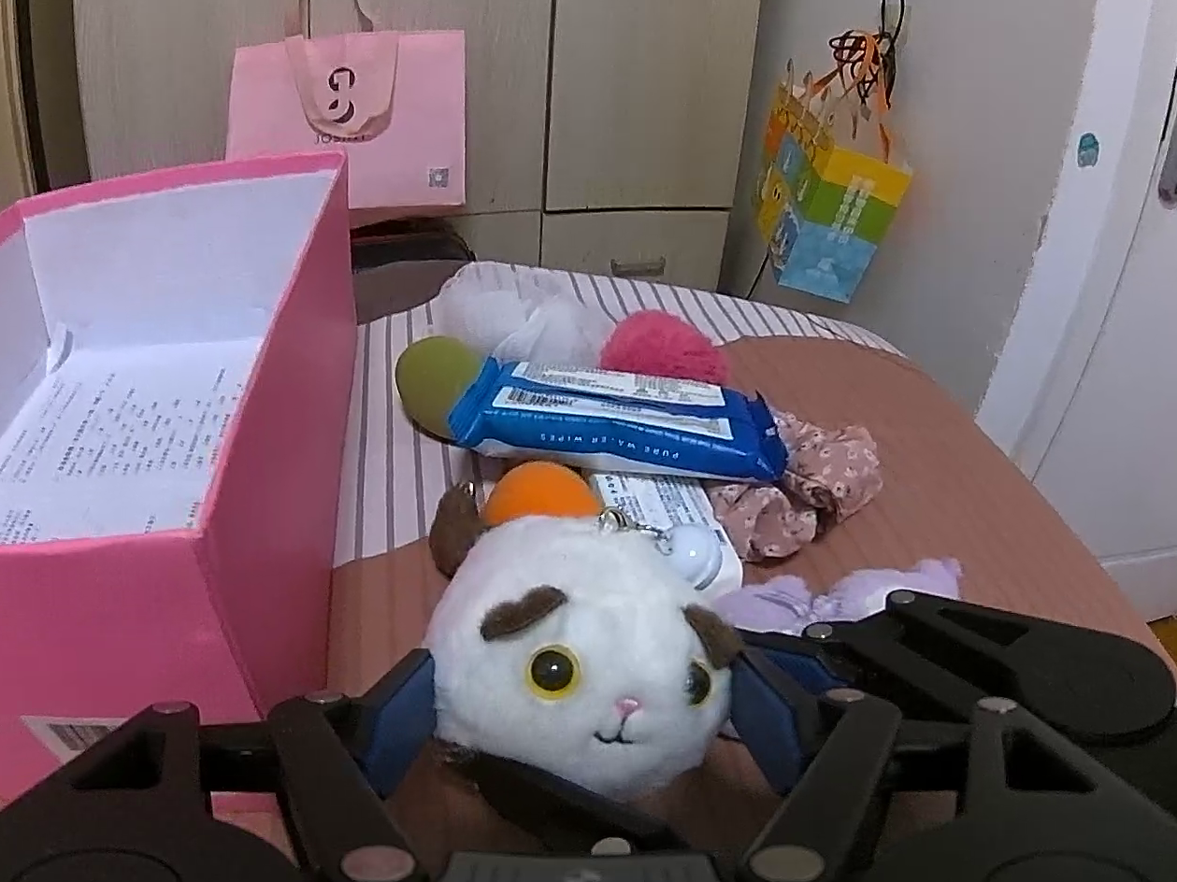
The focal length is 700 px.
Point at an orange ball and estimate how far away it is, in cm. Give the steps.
Position in the image: (536, 486)
Endpoints: (489, 495), (589, 486)
Span in pixels = sqrt((589 - 489)^2 + (495 - 486)^2) = 100 px
True span: about 3.4 cm
Distance from the camera = focal length * true span / span in pixels = 700 * 3.4 / 100 = 23.8 cm
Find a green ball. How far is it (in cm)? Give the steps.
Position in the image: (432, 372)
Endpoints: (414, 422), (451, 337)
Span in pixels = sqrt((451 - 414)^2 + (422 - 337)^2) = 93 px
True span: about 4.1 cm
Distance from the camera = focal length * true span / span in pixels = 700 * 4.1 / 93 = 30.9 cm
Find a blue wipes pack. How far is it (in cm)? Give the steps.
Position in the image: (521, 410)
Endpoints: (454, 405), (780, 439)
Span in pixels = sqrt((780 - 454)^2 + (439 - 405)^2) = 328 px
True span: about 12.7 cm
Distance from the camera = focal length * true span / span in pixels = 700 * 12.7 / 328 = 27.1 cm
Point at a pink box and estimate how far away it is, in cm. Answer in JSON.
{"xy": [84, 435], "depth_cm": 28.9}
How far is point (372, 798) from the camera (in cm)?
7.4
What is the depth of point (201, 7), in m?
0.67
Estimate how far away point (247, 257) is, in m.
0.33
